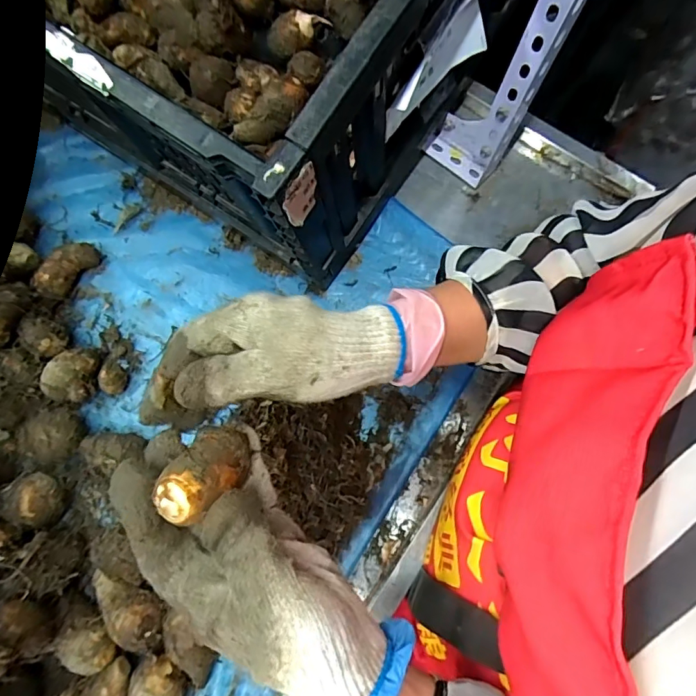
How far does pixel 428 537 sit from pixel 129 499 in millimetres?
251

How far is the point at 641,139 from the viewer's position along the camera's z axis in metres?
0.89

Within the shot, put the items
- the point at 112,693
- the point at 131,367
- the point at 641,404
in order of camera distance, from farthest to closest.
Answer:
the point at 131,367 → the point at 112,693 → the point at 641,404

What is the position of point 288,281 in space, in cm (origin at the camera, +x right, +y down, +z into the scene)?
(-6.1, -6.8, 47.0)

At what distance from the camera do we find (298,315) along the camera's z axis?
26.8cm

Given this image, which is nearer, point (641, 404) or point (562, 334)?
point (641, 404)

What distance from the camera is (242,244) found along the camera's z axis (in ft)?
1.56

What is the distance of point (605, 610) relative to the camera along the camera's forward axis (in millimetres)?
161

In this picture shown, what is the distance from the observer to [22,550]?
1.183 ft

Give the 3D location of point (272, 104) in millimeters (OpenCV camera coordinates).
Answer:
(-68, -218, 413)

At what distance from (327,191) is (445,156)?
241 mm

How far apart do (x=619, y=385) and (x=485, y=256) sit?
14.0cm

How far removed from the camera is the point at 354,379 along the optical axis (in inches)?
10.83

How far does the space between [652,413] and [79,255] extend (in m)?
0.48

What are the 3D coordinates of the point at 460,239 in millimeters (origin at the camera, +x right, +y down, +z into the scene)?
(118, -114, 482)

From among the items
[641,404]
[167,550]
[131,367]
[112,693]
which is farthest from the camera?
[131,367]

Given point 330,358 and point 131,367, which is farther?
point 131,367

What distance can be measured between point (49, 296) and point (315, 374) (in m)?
0.32

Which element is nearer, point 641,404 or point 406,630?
point 641,404

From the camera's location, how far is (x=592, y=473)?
182 mm

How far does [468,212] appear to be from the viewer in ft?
1.61

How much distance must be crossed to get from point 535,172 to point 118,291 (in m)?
0.46

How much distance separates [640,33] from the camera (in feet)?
4.14
